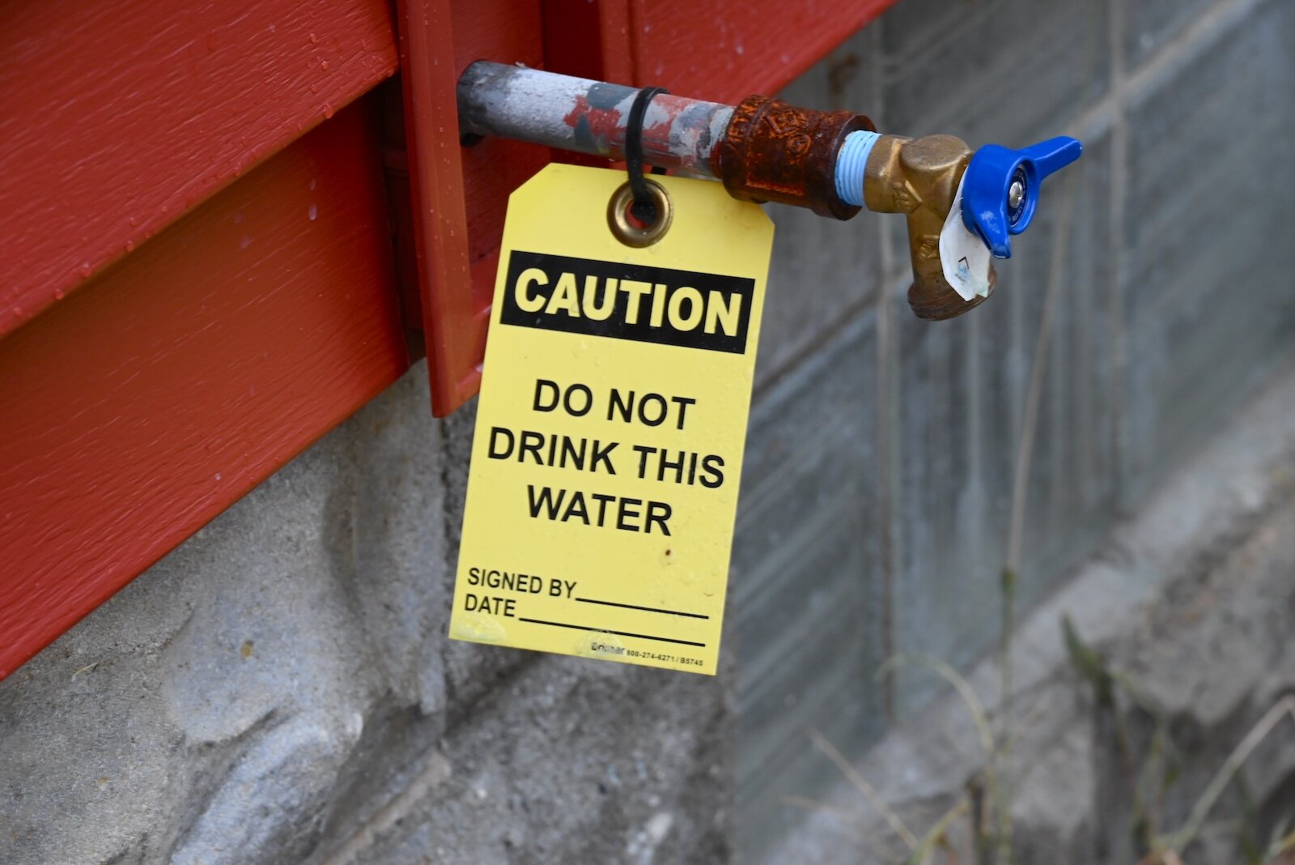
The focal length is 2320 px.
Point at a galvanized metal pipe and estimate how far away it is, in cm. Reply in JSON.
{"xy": [589, 116], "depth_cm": 68.3}
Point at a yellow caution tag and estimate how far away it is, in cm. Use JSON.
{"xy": [613, 425], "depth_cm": 70.7}
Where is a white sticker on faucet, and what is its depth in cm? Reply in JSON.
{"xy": [964, 254], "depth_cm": 65.6}
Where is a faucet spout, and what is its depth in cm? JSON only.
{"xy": [923, 210], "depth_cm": 64.7}
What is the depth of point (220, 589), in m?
0.744
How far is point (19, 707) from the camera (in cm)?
67.9
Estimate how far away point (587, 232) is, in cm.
70.2
